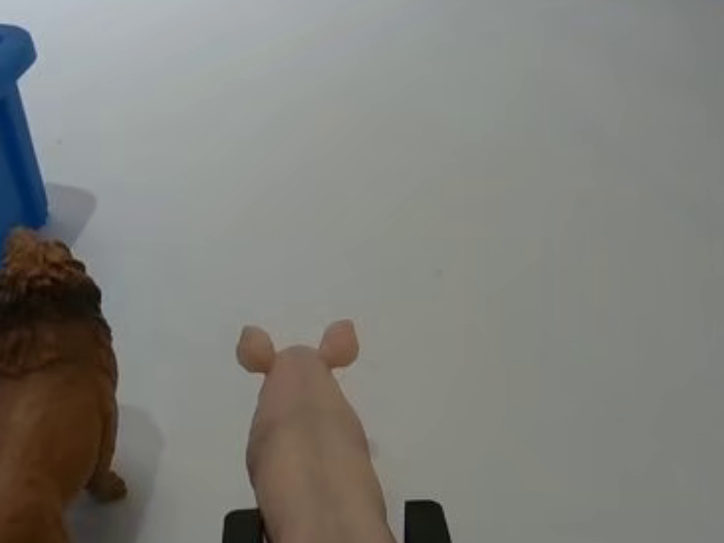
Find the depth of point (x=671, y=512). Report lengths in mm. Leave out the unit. 218
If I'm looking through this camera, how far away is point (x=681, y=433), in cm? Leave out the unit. 24.0
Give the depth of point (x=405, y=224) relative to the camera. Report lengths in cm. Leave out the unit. 31.7
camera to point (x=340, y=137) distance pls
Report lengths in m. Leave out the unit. 0.366
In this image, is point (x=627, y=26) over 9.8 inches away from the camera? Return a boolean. true
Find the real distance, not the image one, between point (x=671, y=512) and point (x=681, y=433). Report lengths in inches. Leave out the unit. 1.2
